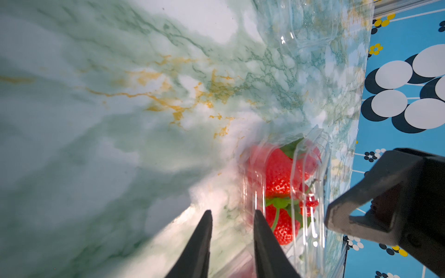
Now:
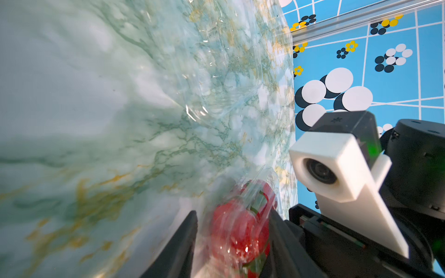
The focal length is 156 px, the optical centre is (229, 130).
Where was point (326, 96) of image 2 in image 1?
[411, 81]
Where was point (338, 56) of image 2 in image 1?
[440, 29]
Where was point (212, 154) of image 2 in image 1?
[280, 95]
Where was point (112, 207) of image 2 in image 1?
[224, 95]
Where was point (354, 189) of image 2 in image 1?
moved
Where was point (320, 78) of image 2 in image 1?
[406, 59]
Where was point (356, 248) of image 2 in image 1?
moved
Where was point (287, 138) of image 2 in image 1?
[348, 119]
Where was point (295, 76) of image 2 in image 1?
[369, 55]
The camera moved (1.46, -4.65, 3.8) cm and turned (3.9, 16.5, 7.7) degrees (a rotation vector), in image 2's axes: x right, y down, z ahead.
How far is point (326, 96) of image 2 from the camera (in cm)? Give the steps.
Same point in image 1: (411, 81)
Lens distortion: small
With the camera's turn undone = (411, 81) rotated by (-3.9, -16.5, -7.7) degrees = (323, 86)
Shift in y = 86 - 96 = -10 px
Pixels from centre = 86 - 130 = -44 px
Depth = (focal length · move down - pixels from centre · move ahead) / shift = (156 · (-4.65) - (-44) · 3.8) / (-10) = (-725.4 - (-167.2)) / (-10) = -558.2 / (-10) = 55.8 cm
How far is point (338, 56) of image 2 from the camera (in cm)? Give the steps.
Same point in image 1: (440, 29)
Lens distortion: small, but non-square pixels can throw off triangulation
Depth ≈ 52.9 cm
